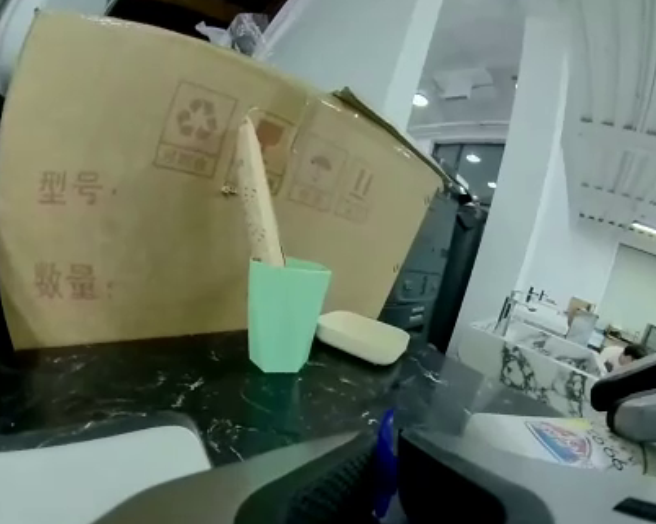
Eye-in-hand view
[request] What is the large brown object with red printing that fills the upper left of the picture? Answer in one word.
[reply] Box
[request] Does the surface at column 270, row 110 sit beyond the 9 centimetres mark from the camera?
[reply] yes
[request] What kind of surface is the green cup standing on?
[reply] A black, marble-patterned countertop
[request] The surface at column 191, row 376 vs the surface at column 258, row 418, which is nearer the lens? Answer in a sentence.
[reply] The surface at column 258, row 418 is in front.
[request] How far would I have to move to get from the surface at column 310, row 268 to the point at column 385, row 457 in a straight line? Tell me briefly.
[reply] Roughly 16.9 centimetres in a straight line.
[request] Give the depth of the point at column 385, row 457 relative to the camera. Answer in a sentence.
[reply] It's roughly 8.1 centimetres from the lens.
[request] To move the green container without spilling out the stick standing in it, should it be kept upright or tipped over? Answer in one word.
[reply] Upright
